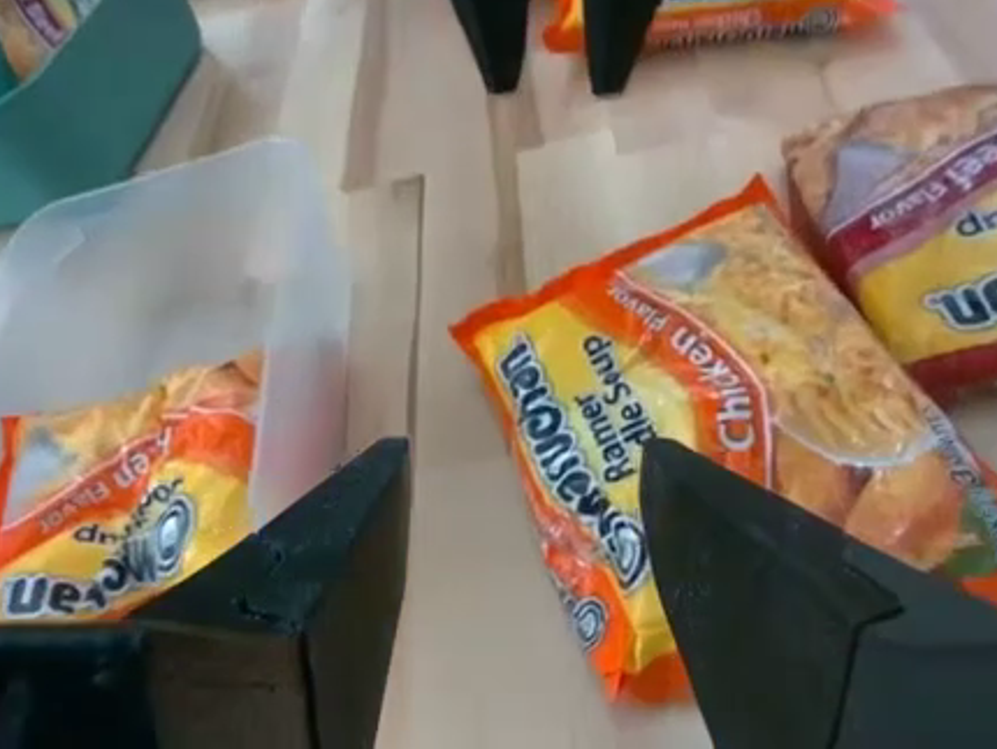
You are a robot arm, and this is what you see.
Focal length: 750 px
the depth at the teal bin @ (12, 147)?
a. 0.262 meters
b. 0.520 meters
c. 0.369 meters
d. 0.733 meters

c

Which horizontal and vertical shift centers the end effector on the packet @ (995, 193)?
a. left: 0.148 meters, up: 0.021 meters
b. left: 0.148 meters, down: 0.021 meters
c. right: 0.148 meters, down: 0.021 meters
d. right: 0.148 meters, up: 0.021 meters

d

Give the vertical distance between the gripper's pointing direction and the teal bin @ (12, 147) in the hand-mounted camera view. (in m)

up: 0.019 meters

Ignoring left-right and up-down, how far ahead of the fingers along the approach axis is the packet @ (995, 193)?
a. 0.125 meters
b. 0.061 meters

a

